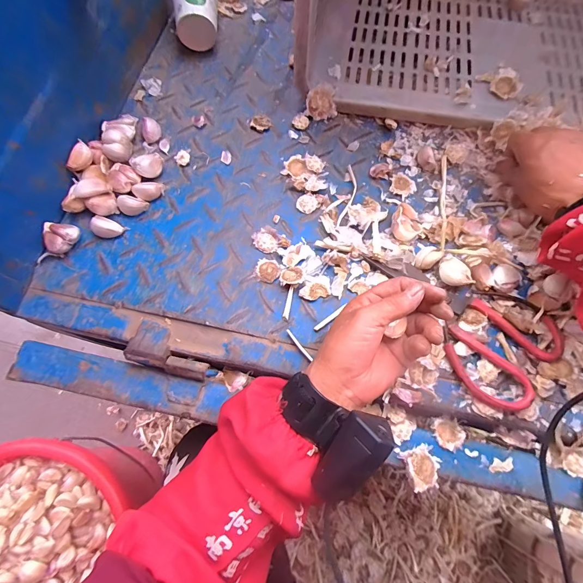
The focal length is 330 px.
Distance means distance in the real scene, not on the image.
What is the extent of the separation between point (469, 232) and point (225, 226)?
26.9 cm

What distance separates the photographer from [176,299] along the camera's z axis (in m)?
0.340

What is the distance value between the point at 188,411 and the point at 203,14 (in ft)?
1.602

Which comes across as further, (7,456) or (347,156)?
(7,456)

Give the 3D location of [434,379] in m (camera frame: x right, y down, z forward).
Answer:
(0.136, 0.084, 0.313)

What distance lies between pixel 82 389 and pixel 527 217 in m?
0.501

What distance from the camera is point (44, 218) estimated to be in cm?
34.6

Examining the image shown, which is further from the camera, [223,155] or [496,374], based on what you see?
[223,155]

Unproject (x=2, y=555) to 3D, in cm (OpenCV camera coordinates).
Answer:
(-40.3, 36.8, 45.9)

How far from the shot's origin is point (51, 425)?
0.787 metres

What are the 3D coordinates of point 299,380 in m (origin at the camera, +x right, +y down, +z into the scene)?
(0.007, 0.073, 0.272)

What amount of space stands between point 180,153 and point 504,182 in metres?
0.386

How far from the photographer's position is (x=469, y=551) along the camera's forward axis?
622mm

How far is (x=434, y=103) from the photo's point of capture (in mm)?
409

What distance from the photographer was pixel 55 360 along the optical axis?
0.337m

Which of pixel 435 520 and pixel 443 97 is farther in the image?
pixel 435 520

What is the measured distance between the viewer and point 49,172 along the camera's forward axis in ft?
1.131

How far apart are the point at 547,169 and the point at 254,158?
30.1 centimetres

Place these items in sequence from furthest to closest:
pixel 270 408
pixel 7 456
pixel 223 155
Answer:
1. pixel 7 456
2. pixel 223 155
3. pixel 270 408

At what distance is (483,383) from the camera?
312mm

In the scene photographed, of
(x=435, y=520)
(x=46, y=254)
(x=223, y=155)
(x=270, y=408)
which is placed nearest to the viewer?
(x=270, y=408)

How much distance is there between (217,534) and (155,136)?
16.75 inches

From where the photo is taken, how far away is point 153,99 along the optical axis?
43.7 centimetres
